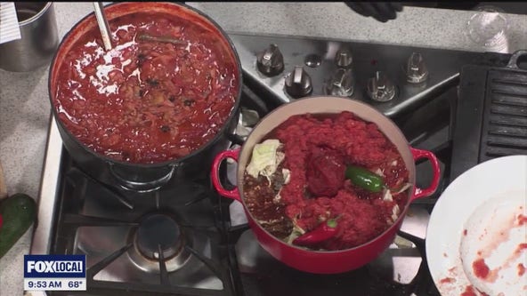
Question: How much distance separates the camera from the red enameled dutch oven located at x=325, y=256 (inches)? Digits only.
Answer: 67.1

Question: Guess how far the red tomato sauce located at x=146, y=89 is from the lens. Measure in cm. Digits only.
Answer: 188.7

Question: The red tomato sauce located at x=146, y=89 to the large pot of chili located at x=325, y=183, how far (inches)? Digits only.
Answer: 13.8

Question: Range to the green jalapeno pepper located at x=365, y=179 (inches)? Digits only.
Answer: 68.9

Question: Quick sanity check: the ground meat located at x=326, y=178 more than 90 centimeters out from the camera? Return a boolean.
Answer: True

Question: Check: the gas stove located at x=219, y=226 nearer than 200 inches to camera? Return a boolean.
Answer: True

